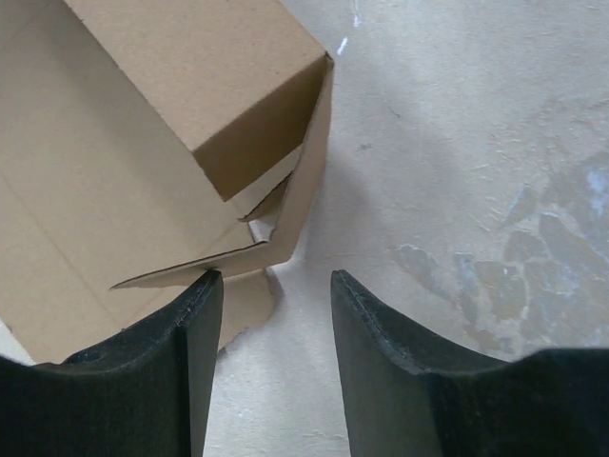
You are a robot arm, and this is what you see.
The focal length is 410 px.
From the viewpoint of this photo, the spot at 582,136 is 20 cm away.
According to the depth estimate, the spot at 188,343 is 9 cm from the camera.
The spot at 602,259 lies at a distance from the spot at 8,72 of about 33 cm.
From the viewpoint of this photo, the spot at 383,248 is 20 cm away.
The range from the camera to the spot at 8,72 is 23 cm.
